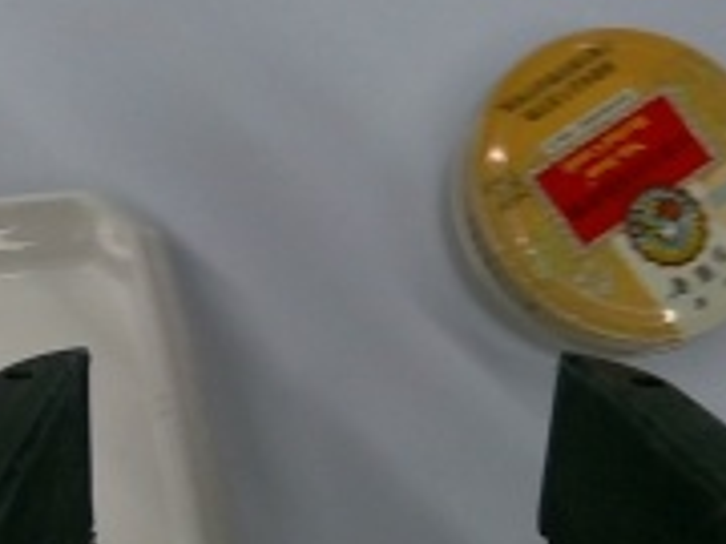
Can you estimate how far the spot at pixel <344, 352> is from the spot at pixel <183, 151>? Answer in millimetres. 59mm
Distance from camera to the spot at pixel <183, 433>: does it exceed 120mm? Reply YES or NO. YES
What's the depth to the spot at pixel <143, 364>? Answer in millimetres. 186mm
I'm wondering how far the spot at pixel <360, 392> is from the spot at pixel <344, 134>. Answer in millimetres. 61mm
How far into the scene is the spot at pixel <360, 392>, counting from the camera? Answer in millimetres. 194mm
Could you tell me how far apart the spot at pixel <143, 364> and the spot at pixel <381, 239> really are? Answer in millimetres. 61mm
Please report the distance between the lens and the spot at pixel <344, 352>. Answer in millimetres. 196mm
